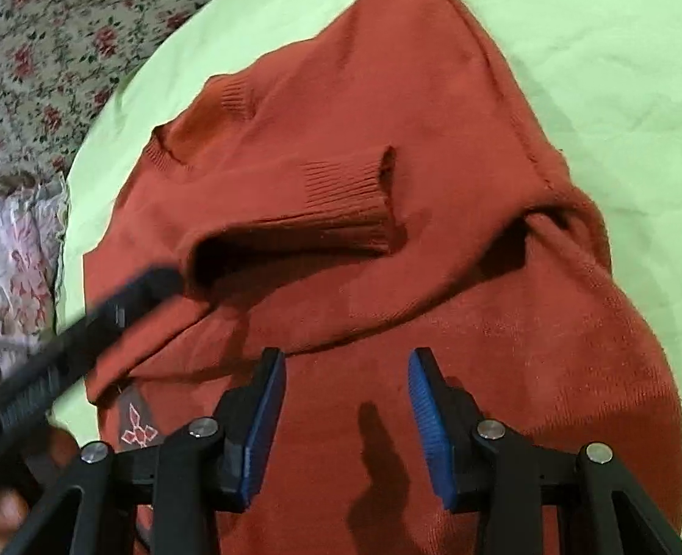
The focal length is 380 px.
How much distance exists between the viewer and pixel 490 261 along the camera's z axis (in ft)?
0.453

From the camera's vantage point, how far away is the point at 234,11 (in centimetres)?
28.7

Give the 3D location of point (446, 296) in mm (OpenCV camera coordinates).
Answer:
(43, 8, 150)

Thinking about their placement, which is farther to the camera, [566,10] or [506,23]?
[506,23]

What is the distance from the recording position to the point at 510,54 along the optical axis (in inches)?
5.67

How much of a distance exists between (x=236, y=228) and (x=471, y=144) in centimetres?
11.5

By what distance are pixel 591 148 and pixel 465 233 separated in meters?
0.065

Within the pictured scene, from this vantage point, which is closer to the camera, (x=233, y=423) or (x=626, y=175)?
(x=233, y=423)

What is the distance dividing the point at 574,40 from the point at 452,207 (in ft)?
0.343

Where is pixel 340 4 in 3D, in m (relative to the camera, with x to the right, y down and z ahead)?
(-0.001, -0.200, 0.224)

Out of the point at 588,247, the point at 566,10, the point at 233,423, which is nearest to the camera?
the point at 233,423

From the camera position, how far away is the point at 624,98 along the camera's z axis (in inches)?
4.29

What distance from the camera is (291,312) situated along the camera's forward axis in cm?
19.4

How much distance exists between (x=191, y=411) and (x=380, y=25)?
27.8cm

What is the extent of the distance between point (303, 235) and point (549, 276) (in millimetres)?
112

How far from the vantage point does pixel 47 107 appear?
36.8 centimetres

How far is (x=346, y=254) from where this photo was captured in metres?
0.182

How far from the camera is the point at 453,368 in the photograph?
5.62 inches

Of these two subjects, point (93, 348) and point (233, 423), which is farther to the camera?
point (93, 348)

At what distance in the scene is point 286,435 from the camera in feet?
0.624

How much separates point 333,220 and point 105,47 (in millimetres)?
410

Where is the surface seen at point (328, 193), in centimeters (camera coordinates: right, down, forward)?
(-0.6, -3.9, 17.2)

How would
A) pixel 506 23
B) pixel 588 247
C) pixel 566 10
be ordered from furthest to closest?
pixel 506 23, pixel 566 10, pixel 588 247
